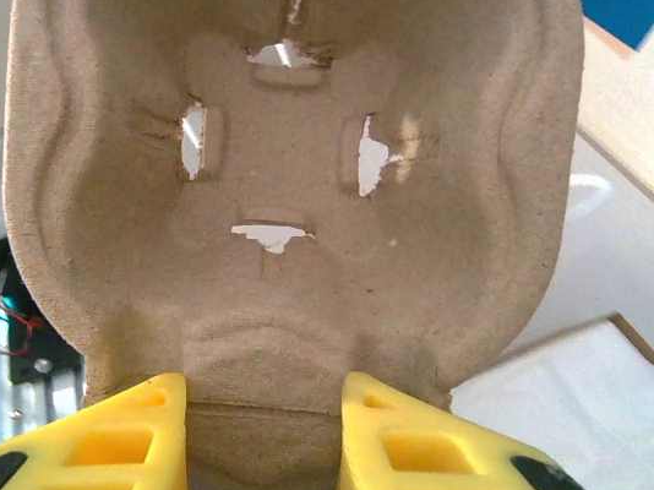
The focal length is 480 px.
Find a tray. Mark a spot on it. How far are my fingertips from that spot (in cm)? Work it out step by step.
Where the fingertips would meet: at (266, 401), depth ≈ 9.4 cm
Tray: at (287, 156), depth ≈ 12.3 cm
Forward = object depth - fingertip depth = 12.3 - 9.4 = 2.9 cm
Right of the fingertips ≈ 0.6 cm
Down from the fingertips ≈ -5.2 cm
Distance = √(forward² + right² + down²) = √(2.9² + 0.6² + (-5.2)²) = 6.0 cm
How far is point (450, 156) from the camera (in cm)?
9.6
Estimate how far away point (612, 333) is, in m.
0.46
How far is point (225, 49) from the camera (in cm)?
11.8
